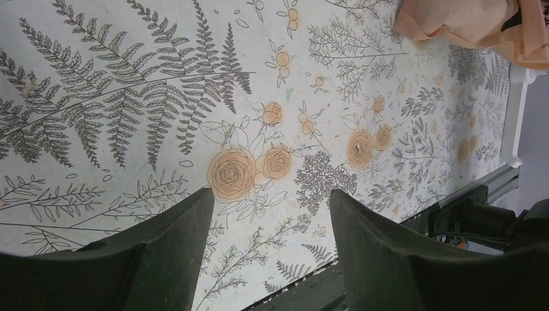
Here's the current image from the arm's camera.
**Distance from the jaw tips to the bag at column 502, row 25 along the approach axis? Give it in millimetres. A rough figure will do.**
207 mm or so.

**Tell me if the bag at column 502, row 25 is further right than the fingers.**
yes

